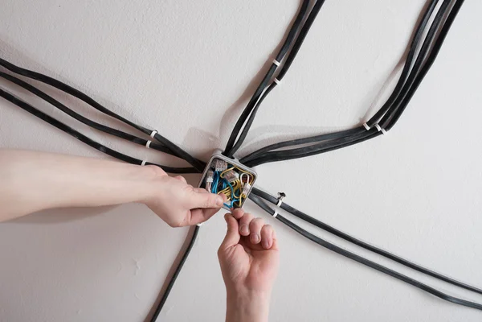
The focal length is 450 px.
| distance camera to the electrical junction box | 73.0 cm |
